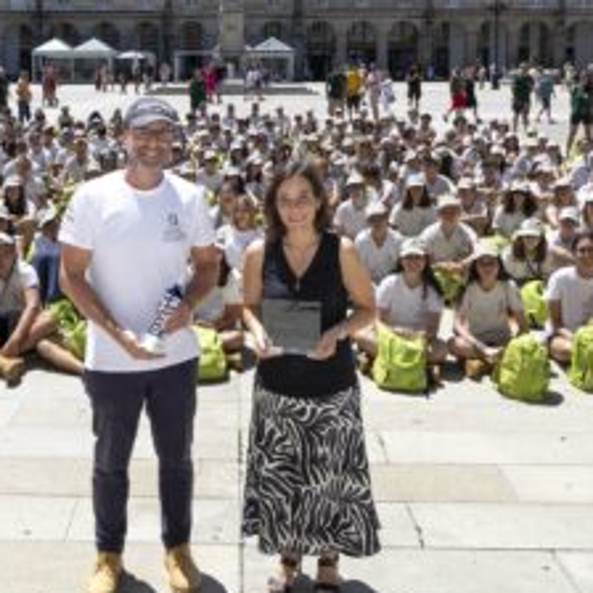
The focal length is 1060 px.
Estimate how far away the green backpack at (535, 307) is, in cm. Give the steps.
Opposite edges: (531, 280), (535, 328)
Real size ≈ 39.7 cm
Apparent size = √((535 - 531)² + (328 - 280)²) = 48 px
Distance from the camera = focal length · real size / apparent size = 1060 · 39.7 / 48 = 876.7 cm
